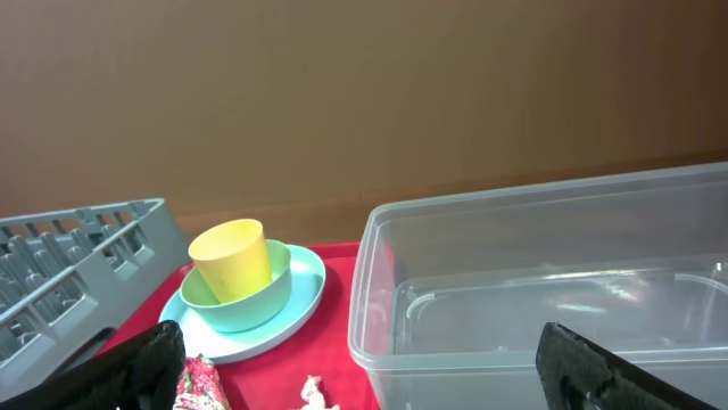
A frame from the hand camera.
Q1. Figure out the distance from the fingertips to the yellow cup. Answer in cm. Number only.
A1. 28.9

